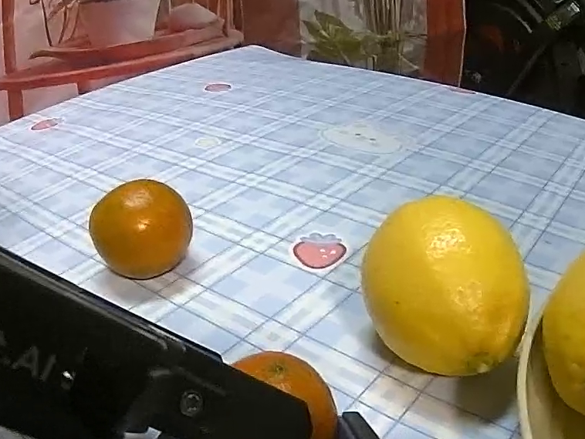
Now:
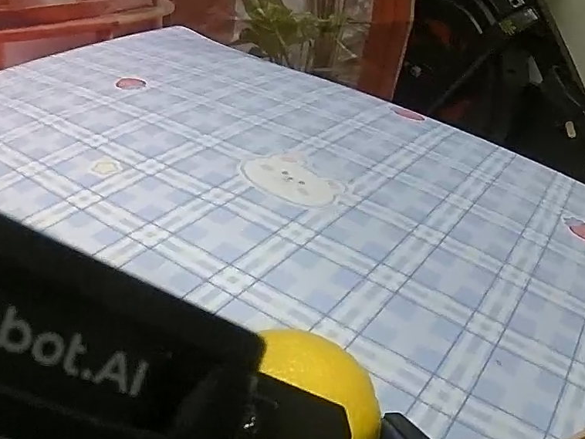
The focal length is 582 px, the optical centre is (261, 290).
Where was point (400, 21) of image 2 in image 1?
[454, 30]
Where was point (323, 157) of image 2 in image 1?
[389, 122]
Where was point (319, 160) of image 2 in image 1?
[386, 124]
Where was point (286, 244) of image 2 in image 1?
[364, 178]
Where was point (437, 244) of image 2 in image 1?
[490, 171]
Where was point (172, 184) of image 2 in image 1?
[265, 148]
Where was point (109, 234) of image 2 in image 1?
[218, 182]
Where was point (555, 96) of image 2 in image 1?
out of view
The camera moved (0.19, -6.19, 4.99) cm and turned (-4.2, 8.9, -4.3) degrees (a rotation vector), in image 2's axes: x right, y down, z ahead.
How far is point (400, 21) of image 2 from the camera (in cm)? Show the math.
Same point in image 1: (454, 30)
Lens distortion: too large to triangulate
Estimated depth ≈ 104.4 cm
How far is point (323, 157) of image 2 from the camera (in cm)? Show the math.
Same point in image 1: (389, 122)
Lens distortion: too large to triangulate
Estimated depth ≈ 34.4 cm
